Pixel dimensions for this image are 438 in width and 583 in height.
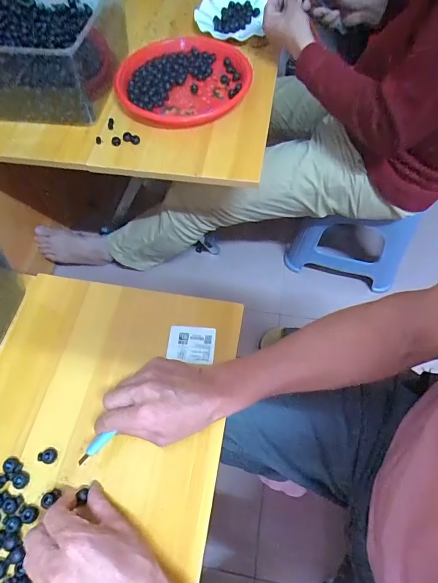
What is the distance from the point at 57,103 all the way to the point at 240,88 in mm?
320

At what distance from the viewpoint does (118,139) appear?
25.73 inches

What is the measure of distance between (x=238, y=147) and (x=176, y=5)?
0.403 meters

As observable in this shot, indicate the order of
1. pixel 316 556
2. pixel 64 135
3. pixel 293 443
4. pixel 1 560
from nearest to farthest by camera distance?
pixel 1 560
pixel 293 443
pixel 64 135
pixel 316 556

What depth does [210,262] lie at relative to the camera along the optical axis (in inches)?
44.42

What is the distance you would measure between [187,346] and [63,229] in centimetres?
72.7

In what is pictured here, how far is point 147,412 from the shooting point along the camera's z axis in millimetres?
366

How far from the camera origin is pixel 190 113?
683mm

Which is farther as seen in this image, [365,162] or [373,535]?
[365,162]

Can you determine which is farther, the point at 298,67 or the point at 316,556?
the point at 316,556

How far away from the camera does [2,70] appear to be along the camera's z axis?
0.628 metres

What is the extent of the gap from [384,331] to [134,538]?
30.9cm

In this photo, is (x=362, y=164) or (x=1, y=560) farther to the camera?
(x=362, y=164)

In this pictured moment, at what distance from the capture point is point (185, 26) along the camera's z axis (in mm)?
835

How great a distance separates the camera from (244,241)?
1.124 m

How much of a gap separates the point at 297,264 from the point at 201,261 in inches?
11.16

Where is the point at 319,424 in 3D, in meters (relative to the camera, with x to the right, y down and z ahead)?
(0.135, 0.178, 0.496)

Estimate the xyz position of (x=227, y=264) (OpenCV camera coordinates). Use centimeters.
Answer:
(2.5, -8.2, 113.8)

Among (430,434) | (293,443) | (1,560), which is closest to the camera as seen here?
(430,434)

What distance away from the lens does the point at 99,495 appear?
37.5 cm

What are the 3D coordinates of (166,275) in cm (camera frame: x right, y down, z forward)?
(-15.9, -4.7, 112.1)

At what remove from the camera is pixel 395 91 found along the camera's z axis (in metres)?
0.560

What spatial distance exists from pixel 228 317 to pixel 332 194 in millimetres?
408
